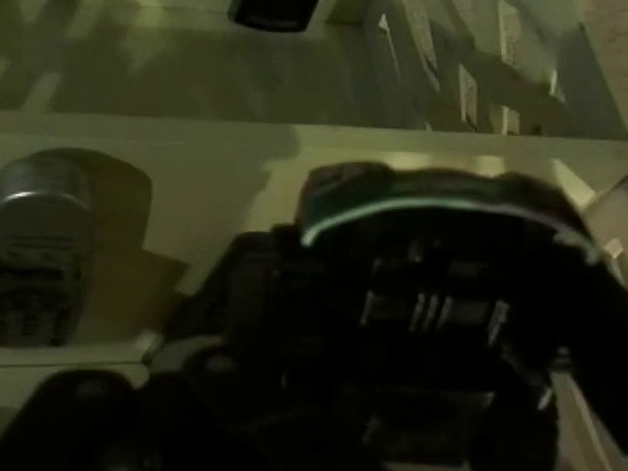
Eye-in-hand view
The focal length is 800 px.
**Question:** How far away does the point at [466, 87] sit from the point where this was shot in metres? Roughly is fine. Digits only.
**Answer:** 0.53

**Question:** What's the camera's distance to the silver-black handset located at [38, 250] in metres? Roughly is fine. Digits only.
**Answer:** 0.32

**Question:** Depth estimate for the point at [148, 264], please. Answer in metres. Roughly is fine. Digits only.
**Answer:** 0.39

